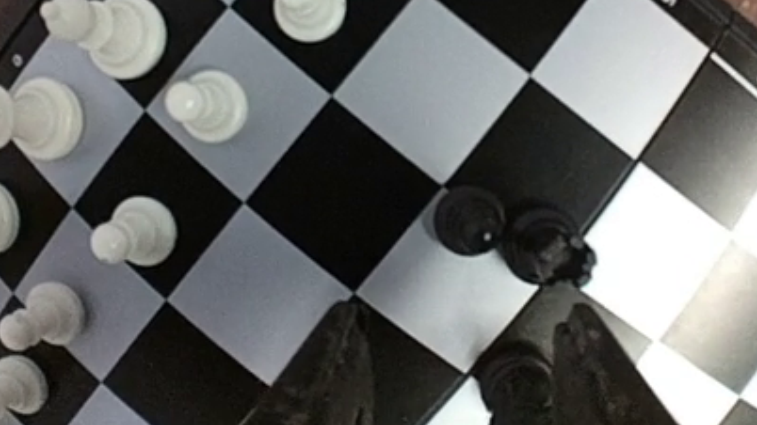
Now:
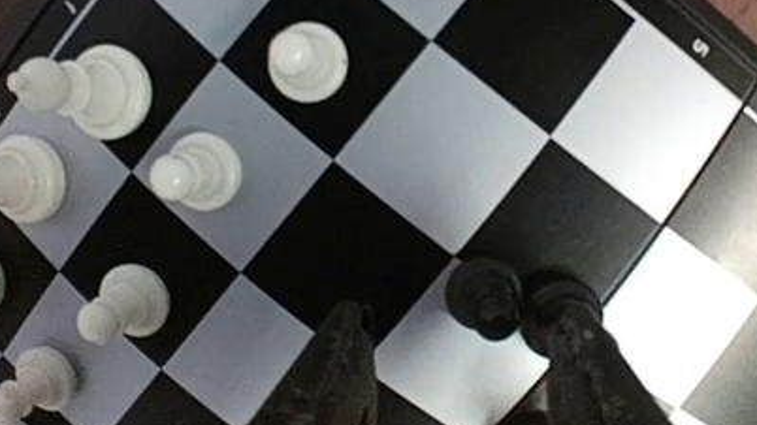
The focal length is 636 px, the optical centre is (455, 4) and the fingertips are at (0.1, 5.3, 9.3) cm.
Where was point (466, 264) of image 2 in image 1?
[453, 193]
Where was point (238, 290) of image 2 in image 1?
[240, 221]
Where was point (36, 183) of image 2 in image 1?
[56, 119]
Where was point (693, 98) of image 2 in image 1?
[663, 44]
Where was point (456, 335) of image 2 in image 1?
[445, 261]
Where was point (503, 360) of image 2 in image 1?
[491, 289]
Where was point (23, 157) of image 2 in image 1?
[44, 95]
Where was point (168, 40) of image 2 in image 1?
out of view
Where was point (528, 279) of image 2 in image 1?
[511, 207]
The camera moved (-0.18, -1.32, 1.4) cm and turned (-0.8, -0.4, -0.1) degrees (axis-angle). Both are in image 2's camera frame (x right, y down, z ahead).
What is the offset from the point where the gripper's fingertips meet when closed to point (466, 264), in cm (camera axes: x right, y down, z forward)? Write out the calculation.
Match in image 1: (453, 193)
Lens distortion: too large to triangulate
Depth by eye ≈ 11.9 cm
Right of the camera ≈ 0.2 cm
Down from the camera ≈ 5.2 cm
From the fingertips = (right, down, depth) - fingertips = (0.2, 5.2, 11.9) - (0.1, 5.3, 9.3) = (0.1, -0.1, 2.6) cm
Between the fingers? no
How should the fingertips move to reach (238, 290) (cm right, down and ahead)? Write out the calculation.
Match in image 1: (240, 221)
Lens distortion: too large to triangulate
Depth by eye ≈ 11.8 cm
Right of the camera ≈ -4.5 cm
Down from the camera ≈ 6.0 cm
From the fingertips = (right, down, depth) - fingertips = (-4.5, 6.0, 11.8) - (0.1, 5.3, 9.3) = (-4.6, 0.7, 2.5) cm
Between the fingers? no
